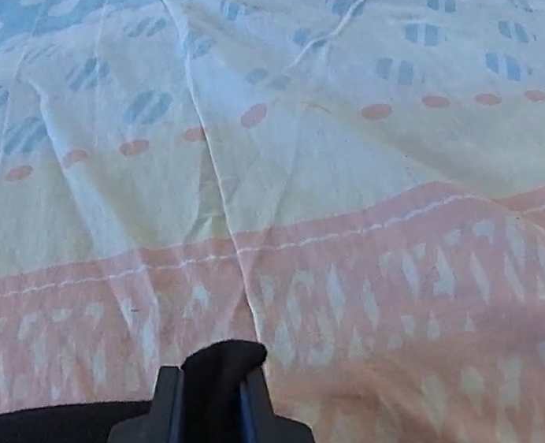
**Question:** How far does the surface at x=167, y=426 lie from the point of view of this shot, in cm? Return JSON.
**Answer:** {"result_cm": 8.4}

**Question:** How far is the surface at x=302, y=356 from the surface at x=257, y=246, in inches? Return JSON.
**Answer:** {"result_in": 1.9}

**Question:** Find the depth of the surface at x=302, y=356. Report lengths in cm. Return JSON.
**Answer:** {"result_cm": 15.0}

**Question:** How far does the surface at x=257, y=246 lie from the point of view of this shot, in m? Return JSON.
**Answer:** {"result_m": 0.181}

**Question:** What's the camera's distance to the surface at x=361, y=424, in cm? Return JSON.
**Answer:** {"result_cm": 13.4}

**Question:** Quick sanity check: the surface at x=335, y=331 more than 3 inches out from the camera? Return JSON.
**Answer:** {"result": true}

